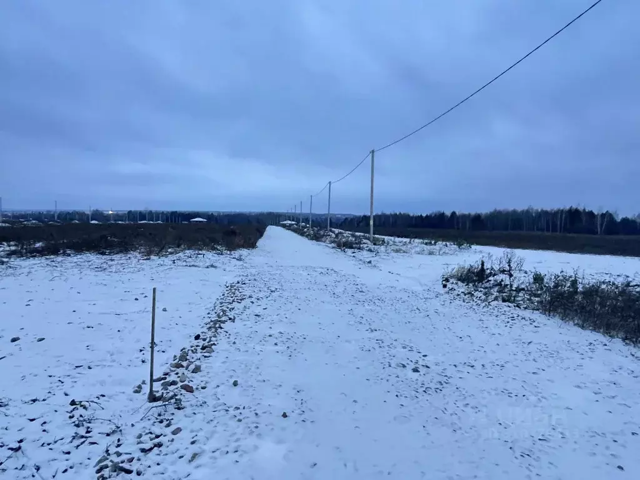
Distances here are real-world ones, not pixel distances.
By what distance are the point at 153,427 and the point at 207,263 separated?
12.0m

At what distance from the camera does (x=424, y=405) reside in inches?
182

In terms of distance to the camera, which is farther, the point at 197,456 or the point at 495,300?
the point at 495,300

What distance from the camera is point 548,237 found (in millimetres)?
43906

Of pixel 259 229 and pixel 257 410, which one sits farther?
pixel 259 229

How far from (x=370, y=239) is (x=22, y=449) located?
26445 mm

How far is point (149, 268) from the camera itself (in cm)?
1371

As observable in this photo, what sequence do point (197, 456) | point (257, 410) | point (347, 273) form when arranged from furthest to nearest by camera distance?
point (347, 273), point (257, 410), point (197, 456)

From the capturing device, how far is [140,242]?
822 inches

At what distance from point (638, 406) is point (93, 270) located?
15036mm

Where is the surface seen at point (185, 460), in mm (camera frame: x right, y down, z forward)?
(-1271, 2080, 3332)

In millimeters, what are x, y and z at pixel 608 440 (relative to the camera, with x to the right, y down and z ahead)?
(3297, 2290, 4035)

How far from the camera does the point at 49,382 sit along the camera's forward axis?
4.65 m

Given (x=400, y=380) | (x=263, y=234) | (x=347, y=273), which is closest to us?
(x=400, y=380)

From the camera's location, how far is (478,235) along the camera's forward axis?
161 feet

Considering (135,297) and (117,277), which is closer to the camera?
(135,297)

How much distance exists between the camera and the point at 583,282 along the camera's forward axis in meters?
10.8

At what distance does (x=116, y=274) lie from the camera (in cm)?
1235

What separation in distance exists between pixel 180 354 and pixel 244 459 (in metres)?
2.66

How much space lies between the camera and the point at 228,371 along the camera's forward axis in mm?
5184

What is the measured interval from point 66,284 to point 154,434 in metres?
8.86

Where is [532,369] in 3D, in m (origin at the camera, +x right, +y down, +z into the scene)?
(3.53, 2.15, 5.86)

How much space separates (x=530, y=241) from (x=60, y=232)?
138ft
